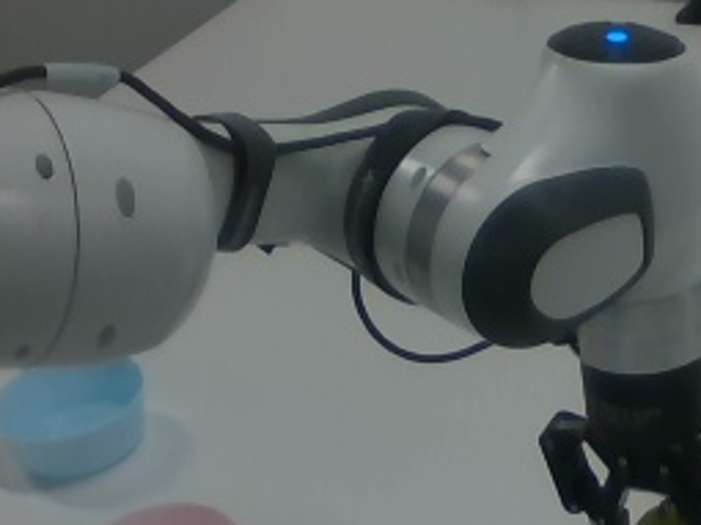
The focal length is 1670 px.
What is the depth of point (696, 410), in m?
0.923
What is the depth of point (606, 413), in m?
0.924
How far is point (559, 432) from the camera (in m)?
0.991
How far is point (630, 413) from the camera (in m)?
0.915
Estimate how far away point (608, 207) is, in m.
0.792
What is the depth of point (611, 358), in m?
0.889
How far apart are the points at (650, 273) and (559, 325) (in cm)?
7.5
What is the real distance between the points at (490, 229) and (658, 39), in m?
0.134
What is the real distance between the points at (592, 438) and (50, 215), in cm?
43.7
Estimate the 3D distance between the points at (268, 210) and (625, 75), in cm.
18.6
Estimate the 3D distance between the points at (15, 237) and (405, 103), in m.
0.304
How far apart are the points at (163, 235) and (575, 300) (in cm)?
23.3
